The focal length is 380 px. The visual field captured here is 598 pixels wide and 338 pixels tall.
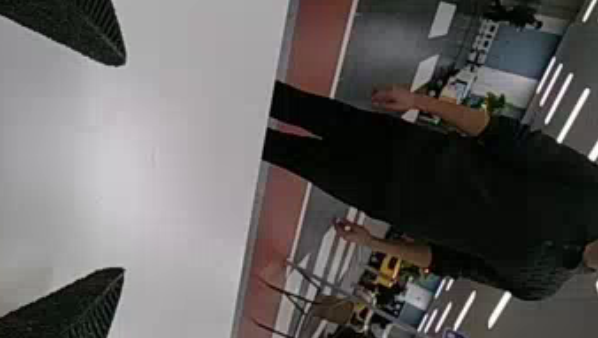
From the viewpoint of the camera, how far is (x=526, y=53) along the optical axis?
6996 mm

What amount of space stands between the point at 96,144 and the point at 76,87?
50 mm

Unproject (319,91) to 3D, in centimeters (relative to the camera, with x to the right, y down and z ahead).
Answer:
(14.7, -58.0, 286.6)

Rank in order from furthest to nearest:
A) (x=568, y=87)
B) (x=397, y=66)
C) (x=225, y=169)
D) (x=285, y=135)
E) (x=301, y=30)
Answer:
(x=568, y=87) → (x=397, y=66) → (x=301, y=30) → (x=285, y=135) → (x=225, y=169)

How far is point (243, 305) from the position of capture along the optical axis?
10.409 ft

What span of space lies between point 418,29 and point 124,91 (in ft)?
16.464

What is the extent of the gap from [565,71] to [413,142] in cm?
719.9

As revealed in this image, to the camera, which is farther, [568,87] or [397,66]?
[568,87]

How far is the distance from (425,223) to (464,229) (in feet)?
0.358

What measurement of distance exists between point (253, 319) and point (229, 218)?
3287 mm

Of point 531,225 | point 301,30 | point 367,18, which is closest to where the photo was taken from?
point 531,225

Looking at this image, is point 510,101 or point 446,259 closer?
point 446,259

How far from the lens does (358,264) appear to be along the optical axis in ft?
24.090

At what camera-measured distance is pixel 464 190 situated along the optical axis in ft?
3.690

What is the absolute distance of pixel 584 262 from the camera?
108.7 cm

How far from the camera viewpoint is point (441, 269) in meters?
1.276

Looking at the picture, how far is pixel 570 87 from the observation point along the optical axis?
21.668ft

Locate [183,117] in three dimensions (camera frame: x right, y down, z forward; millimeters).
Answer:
(-115, -51, 373)

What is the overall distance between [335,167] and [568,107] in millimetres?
6696

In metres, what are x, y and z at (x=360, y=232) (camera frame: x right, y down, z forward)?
(0.204, 0.215, 1.309)

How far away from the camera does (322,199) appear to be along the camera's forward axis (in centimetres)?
399.1

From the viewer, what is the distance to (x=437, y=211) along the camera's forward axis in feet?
3.799

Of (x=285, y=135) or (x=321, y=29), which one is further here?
(x=321, y=29)
